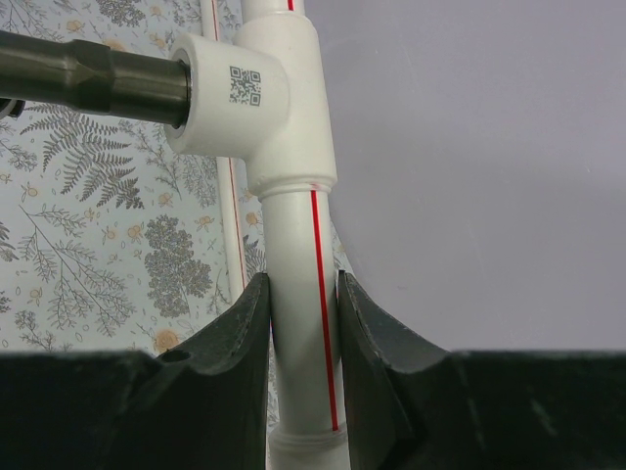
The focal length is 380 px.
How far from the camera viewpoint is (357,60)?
55.4 centimetres

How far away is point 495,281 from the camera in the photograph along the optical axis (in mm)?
561

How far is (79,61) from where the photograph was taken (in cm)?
10.4

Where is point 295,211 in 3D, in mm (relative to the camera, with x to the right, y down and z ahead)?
(-5, -8, 131)

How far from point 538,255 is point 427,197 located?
0.167m

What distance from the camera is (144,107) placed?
115mm

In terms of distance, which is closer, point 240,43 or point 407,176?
point 240,43

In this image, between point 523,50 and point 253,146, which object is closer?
point 253,146

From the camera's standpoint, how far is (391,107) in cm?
55.0

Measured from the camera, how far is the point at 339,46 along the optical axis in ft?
1.838

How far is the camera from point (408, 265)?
650 mm

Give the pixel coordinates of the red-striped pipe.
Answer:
[297,244]

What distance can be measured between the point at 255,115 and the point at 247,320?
6.6 cm

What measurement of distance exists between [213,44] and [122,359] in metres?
0.114

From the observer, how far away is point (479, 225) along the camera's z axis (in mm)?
541

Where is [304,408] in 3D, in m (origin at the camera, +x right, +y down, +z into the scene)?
(-0.002, 0.058, 0.128)

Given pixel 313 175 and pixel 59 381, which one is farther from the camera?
pixel 313 175

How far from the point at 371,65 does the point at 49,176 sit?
432 mm
